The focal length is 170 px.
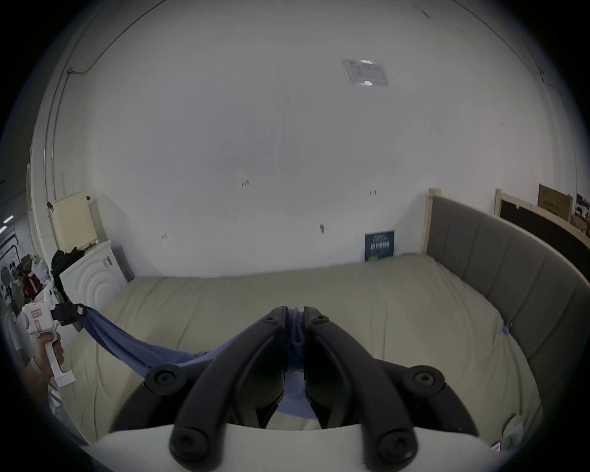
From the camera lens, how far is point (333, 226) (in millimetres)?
855

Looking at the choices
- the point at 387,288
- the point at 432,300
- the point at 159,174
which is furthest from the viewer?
the point at 159,174

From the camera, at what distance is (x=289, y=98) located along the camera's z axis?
2.088 ft

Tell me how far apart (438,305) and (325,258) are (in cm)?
60.0

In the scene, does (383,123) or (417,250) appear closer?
(383,123)

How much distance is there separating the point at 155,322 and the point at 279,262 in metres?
0.713

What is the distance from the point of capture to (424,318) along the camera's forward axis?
418 millimetres

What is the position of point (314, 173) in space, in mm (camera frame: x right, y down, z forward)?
(91, -290, 766)

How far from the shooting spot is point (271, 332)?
0.257 ft

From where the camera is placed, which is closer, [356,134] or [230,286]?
[356,134]

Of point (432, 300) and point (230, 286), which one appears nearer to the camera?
point (432, 300)

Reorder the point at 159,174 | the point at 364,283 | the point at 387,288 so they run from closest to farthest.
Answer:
the point at 387,288 → the point at 364,283 → the point at 159,174

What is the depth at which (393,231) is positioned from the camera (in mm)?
847

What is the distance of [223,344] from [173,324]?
0.313 meters

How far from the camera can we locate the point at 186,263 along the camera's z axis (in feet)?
3.261

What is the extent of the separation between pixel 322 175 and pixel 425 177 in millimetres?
564

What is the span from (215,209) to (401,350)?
0.984 metres

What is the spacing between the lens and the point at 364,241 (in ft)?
2.879

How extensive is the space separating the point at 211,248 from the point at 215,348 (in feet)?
2.006

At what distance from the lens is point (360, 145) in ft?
2.309

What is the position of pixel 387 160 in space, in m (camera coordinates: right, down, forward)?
(0.445, -0.366, 0.718)

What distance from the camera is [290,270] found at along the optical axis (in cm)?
89.0

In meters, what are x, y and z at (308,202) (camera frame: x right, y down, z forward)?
(0.065, -0.159, 0.819)
